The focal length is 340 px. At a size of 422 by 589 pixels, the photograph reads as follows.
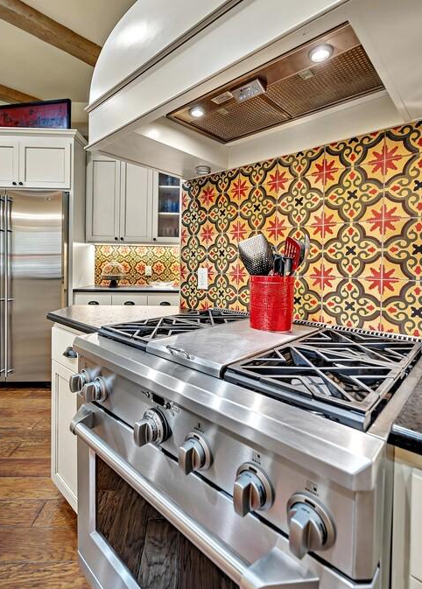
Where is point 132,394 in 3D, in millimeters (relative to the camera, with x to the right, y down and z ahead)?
(-189, 240, 822)

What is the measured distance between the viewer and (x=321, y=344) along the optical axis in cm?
95

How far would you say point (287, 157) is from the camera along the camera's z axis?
4.40 ft

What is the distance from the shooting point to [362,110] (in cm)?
111

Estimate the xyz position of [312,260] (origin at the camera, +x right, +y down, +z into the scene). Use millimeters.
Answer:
(373, -126, 1286)

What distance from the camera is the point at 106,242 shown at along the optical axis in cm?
351

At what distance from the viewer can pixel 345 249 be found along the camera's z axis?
1.20 meters

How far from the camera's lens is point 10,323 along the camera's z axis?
3.04 metres

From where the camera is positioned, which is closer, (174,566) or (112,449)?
(174,566)

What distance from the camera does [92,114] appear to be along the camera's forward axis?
1.25 meters

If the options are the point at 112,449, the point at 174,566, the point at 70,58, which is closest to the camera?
the point at 174,566

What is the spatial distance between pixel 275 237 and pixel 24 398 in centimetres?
259

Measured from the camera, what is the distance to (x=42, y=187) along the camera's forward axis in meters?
3.09

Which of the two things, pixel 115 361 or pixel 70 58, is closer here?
pixel 115 361

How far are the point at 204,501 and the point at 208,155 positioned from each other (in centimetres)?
123

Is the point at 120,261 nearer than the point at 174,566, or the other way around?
the point at 174,566

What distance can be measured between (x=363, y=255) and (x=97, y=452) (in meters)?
1.01

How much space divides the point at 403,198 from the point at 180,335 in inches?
31.3

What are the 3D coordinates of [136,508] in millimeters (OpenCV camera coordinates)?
(-182, 520, 829)

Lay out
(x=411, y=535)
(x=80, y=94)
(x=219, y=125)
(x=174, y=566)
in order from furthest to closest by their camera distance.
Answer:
1. (x=80, y=94)
2. (x=219, y=125)
3. (x=174, y=566)
4. (x=411, y=535)

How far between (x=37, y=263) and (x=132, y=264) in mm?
1028

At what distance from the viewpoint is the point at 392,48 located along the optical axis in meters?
0.71

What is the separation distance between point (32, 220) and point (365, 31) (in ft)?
9.93
